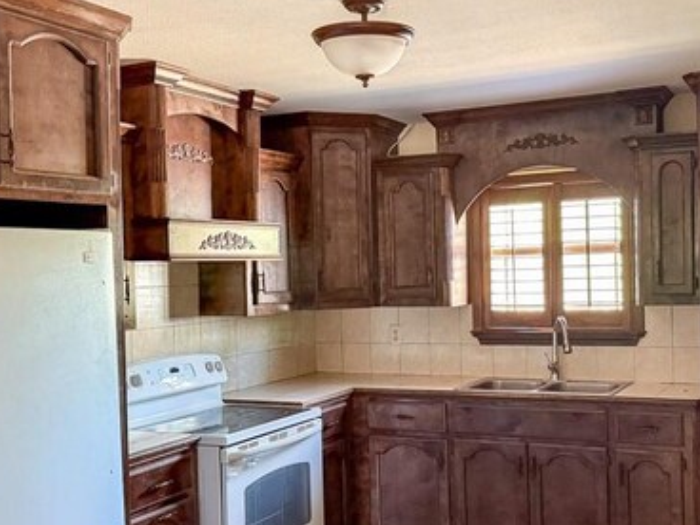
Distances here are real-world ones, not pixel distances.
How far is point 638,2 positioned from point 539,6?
32 cm

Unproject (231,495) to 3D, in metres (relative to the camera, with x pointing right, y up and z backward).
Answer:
(-0.46, -0.91, -3.41)

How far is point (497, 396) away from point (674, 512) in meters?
0.94

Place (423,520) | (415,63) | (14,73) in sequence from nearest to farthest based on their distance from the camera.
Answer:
(14,73) → (415,63) → (423,520)

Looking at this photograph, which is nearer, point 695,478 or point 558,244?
point 695,478

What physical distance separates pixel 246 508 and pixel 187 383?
0.75 meters

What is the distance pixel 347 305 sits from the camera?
473 cm

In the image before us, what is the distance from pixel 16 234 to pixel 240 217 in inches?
76.1

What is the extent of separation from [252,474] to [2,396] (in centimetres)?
148

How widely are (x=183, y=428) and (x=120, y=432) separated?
1.00 metres

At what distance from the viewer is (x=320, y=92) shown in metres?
4.18

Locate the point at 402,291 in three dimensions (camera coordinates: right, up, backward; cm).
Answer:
(29, -16, -472)

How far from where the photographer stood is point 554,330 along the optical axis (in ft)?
14.9

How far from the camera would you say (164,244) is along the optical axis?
12.0ft

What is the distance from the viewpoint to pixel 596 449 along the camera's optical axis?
394 centimetres

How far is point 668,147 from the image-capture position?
407 centimetres

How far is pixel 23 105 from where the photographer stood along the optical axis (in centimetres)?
241

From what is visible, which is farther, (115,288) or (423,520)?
(423,520)

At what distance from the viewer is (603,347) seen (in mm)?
4497

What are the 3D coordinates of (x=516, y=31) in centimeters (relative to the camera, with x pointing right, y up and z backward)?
(60, 83, -311)

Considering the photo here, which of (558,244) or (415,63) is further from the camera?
(558,244)

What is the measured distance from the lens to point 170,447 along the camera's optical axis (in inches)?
130

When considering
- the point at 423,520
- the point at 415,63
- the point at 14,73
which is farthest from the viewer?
the point at 423,520
